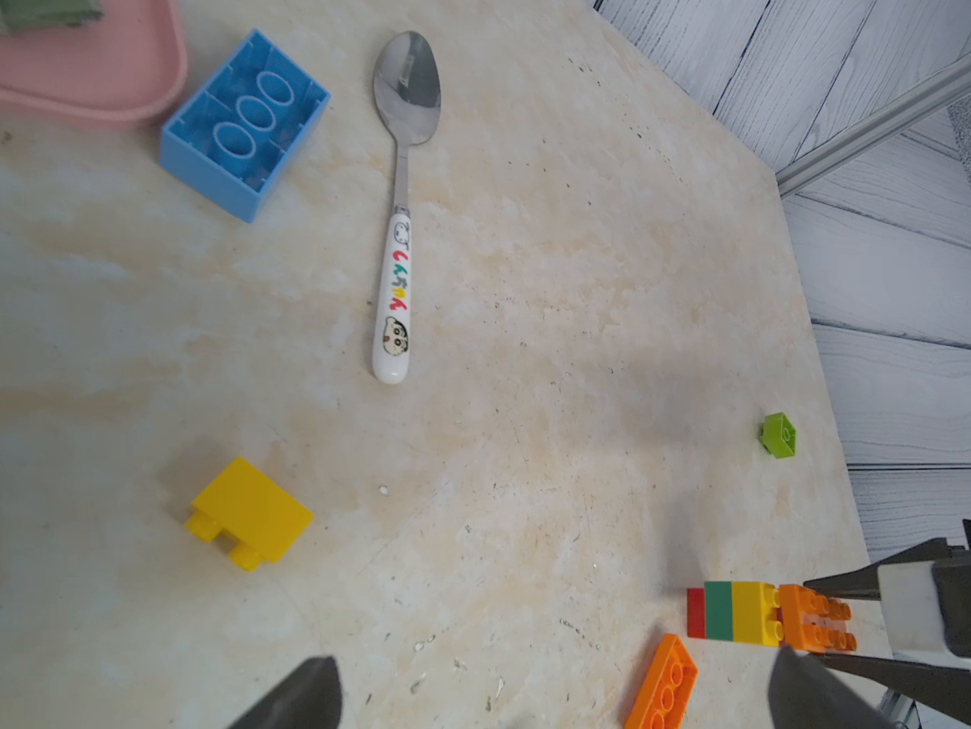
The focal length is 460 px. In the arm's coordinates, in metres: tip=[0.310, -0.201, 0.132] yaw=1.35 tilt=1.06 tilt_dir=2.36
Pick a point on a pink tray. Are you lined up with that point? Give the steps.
Pink tray: pixel (84, 93)
Where the gripper would land if it went straight down: (333, 637)
Offset right in the picture ≈ -0.111 m
Offset up in the picture ≈ 0.164 m
Picture right, in the arm's axes = (cos(yaw), sin(yaw)) = (cos(1.35), sin(1.35)) = (0.219, 0.976)
Picture up, in the arm's axes = (-sin(yaw), cos(yaw)) = (-0.976, 0.219)
Move = offset right * picture right + offset up * picture up = -0.111 * (0.219, 0.976) + 0.164 * (-0.976, 0.219) = (-0.184, -0.072) m
New position = tip + move = (0.310, -0.201) + (-0.184, -0.072) = (0.126, -0.273) m
Length of the move = sqrt((-0.184)^2 + (-0.072)^2) = 0.198 m
Lined up (within 0.02 m)? 0.198 >= 0.02, so no
